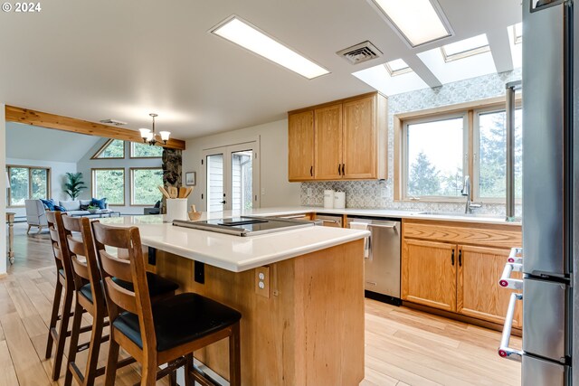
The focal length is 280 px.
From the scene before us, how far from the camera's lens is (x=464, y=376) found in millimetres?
1762

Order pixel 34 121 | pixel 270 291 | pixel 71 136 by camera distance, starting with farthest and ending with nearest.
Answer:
1. pixel 71 136
2. pixel 34 121
3. pixel 270 291

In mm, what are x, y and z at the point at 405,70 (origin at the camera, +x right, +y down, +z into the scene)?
(1338, -1405, 3229)

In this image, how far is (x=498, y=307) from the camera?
2.29 meters

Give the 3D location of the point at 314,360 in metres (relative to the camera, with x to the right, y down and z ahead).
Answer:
(0.11, 0.76, 1.28)

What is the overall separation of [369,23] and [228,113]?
9.01 feet

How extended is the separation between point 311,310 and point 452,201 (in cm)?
255

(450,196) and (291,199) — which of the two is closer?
(450,196)

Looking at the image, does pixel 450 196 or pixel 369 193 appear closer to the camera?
pixel 450 196

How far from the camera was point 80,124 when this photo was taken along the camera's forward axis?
15.0 feet

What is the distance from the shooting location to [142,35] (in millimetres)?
2141

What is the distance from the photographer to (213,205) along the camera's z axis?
5.86 metres

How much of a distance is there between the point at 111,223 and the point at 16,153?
35.5ft

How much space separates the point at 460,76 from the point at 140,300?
3.47 meters

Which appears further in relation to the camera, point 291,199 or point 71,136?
point 71,136

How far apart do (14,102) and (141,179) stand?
7.26m

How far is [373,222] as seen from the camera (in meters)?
2.98

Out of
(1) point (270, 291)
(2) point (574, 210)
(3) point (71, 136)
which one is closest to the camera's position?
(2) point (574, 210)

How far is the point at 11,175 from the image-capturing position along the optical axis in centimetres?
973

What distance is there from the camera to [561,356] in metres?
0.67

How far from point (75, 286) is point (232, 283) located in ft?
3.20

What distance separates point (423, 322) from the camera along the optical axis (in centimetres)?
251

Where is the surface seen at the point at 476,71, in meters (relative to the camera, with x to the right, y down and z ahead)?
(1.92, -1.24, 2.88)
